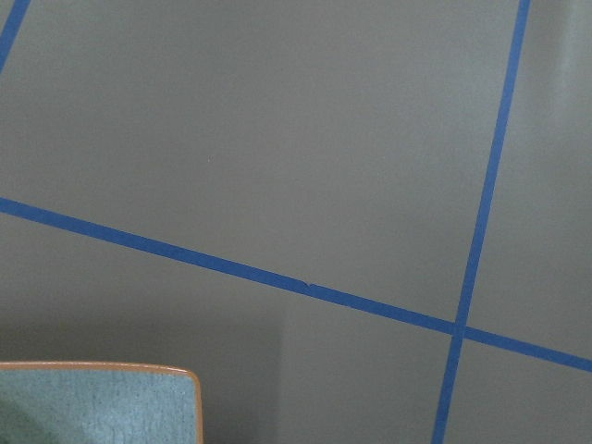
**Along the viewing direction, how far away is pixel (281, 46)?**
35.8cm, roughly.

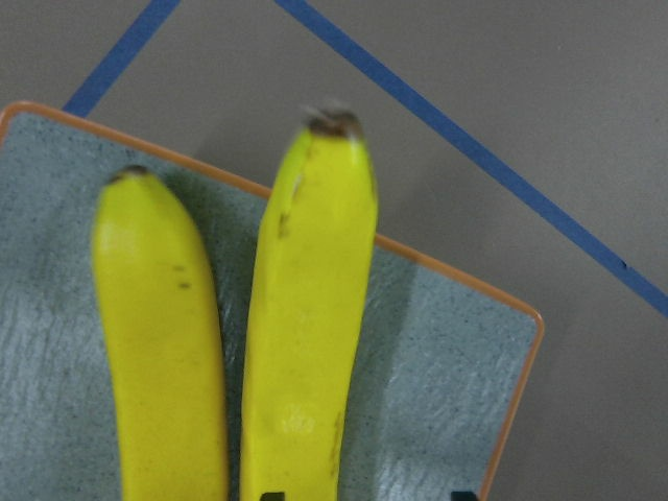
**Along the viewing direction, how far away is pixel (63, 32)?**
22.2cm, roughly.

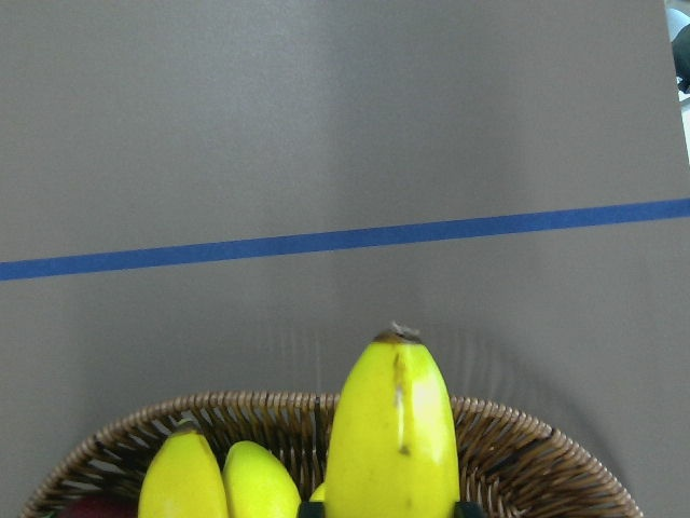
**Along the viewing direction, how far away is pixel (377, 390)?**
14.9cm, roughly.

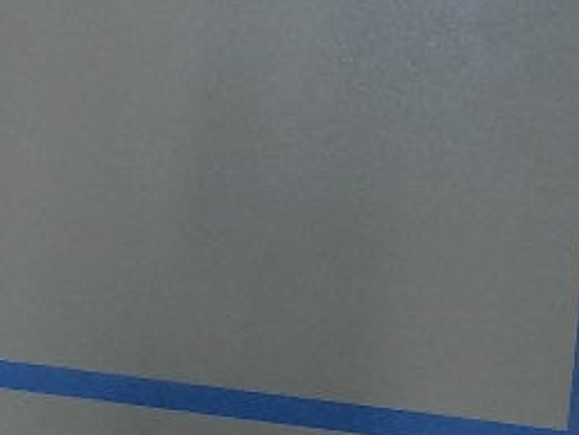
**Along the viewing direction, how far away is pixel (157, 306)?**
37.6cm, roughly.

